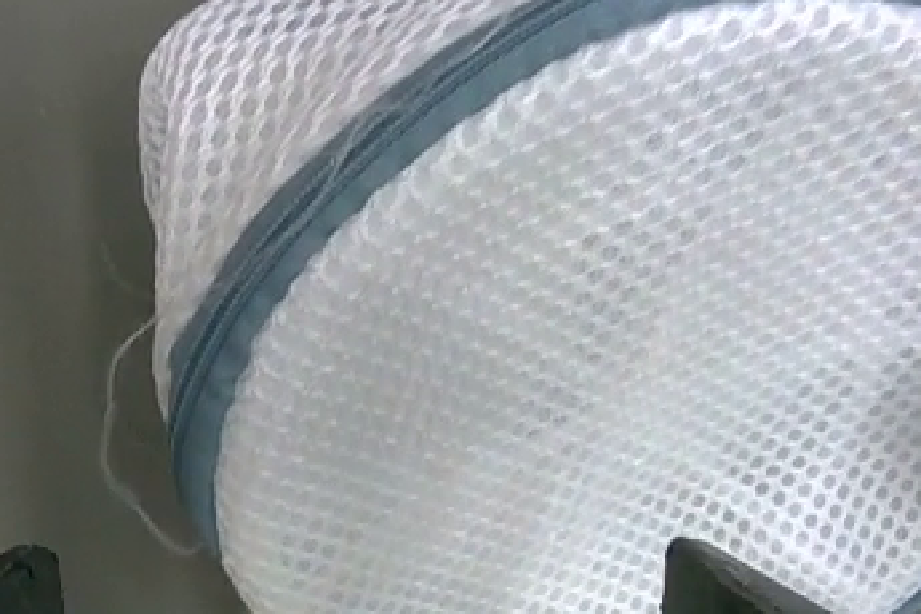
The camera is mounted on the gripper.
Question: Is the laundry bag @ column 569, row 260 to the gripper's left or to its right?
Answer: right

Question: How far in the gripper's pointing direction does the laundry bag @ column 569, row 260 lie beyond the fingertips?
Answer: 0.036 meters

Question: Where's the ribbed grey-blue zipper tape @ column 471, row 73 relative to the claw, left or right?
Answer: right

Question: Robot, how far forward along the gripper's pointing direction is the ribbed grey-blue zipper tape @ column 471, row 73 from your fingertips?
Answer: 0.040 meters

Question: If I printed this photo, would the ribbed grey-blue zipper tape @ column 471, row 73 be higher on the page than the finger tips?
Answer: yes

